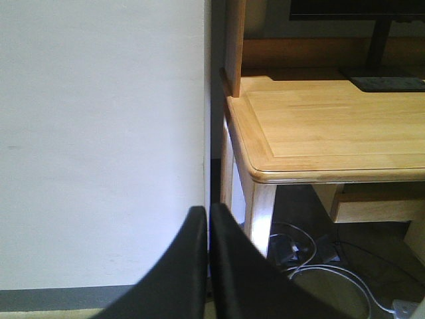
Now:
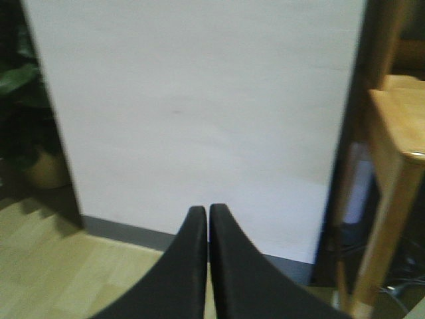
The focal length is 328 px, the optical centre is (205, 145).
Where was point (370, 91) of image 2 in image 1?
[228, 98]
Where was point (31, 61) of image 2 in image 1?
out of view
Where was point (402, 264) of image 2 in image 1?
[289, 252]
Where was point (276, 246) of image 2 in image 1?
hidden
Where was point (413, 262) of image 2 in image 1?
[297, 249]
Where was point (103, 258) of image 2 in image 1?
out of view
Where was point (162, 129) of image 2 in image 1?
out of view
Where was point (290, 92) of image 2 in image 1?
[146, 105]
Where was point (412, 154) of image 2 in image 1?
[259, 173]
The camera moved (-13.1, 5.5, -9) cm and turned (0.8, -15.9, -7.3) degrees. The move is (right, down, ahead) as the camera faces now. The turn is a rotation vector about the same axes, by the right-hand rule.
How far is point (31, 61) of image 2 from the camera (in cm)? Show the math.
Match in image 1: out of view, so can't triangulate
Depth by eye ≈ 115.9 cm
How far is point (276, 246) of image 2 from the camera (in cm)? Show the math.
Match in image 1: hidden, so can't triangulate
Depth by eye ≈ 112.0 cm
